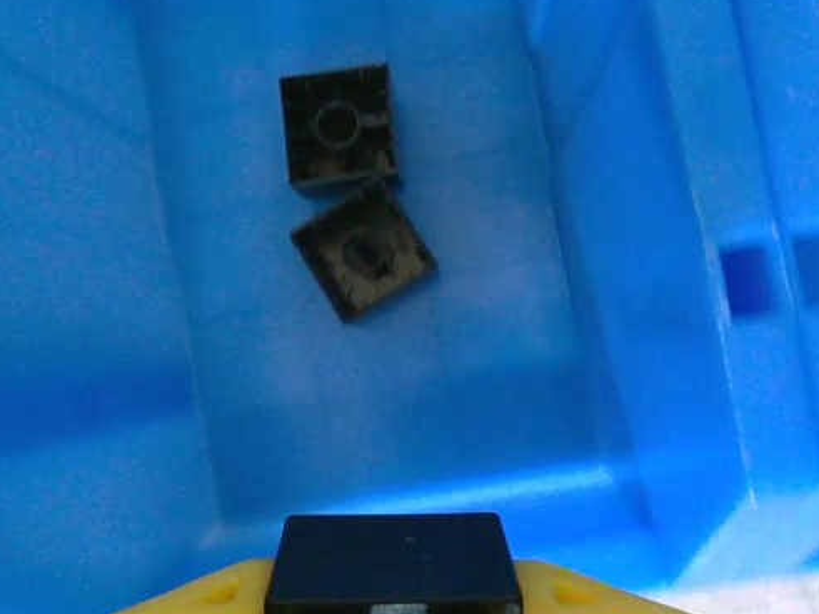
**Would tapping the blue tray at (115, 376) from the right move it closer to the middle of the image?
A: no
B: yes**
A

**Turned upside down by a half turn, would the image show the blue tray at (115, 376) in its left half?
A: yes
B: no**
B

